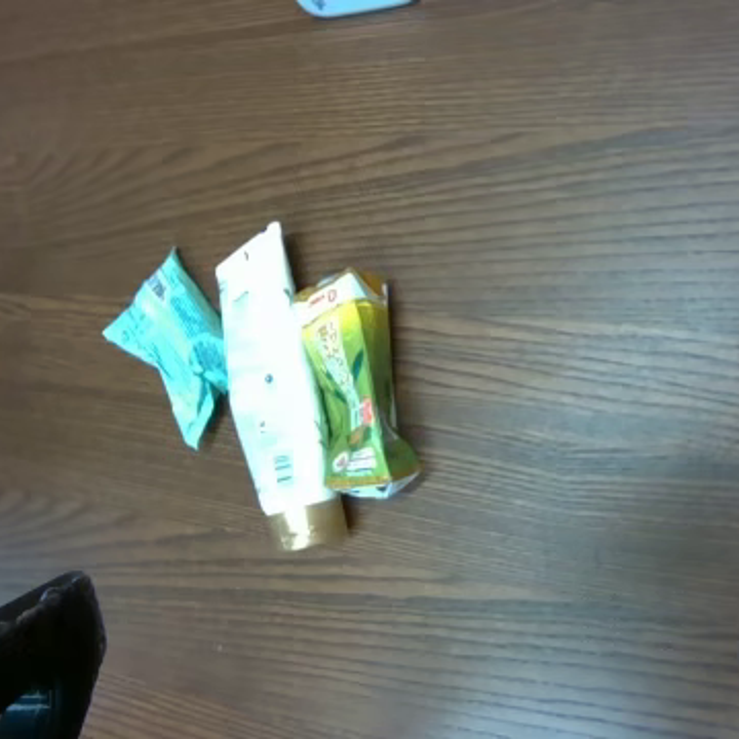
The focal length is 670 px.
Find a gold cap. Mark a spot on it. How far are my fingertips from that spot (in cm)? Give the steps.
Where the fingertips would meet: pixel (417, 610), depth ~ 9.5 cm
Gold cap: pixel (304, 526), depth ~ 40.6 cm
Ahead = object depth - fingertip depth = 40.6 - 9.5 = 31.1 cm
Right of the fingertips ~ -6.9 cm
Down from the fingertips ~ 6.3 cm
Total distance = sqrt(ahead**2 + right**2 + down**2) = sqrt(31.1**2 + (-6.9)**2 + 6.3**2) = 32.5 cm
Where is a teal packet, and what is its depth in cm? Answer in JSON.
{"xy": [167, 331], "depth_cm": 47.2}
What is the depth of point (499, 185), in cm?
42.7
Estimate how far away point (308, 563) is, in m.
0.45
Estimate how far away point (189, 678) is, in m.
0.48
